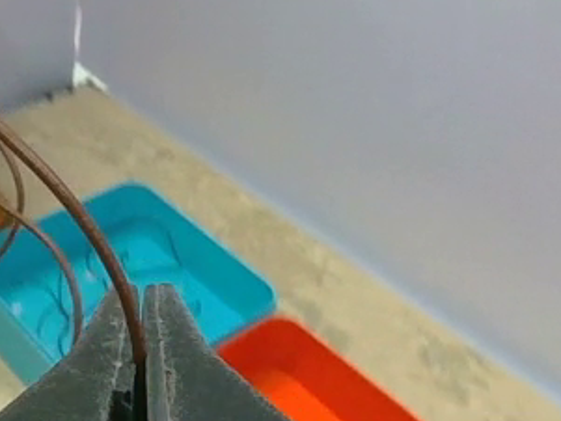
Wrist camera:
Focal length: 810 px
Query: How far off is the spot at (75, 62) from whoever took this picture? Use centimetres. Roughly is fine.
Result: It's 96 centimetres away.
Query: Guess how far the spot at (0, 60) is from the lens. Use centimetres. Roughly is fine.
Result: Looks like 87 centimetres.
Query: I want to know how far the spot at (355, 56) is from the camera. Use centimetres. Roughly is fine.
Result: The camera is 69 centimetres from the spot at (355, 56).
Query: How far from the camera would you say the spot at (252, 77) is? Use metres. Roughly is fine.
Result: 0.77 metres from the camera.
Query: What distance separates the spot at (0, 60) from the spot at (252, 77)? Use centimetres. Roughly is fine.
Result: They're about 30 centimetres apart.
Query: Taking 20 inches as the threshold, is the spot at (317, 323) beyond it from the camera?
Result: Yes
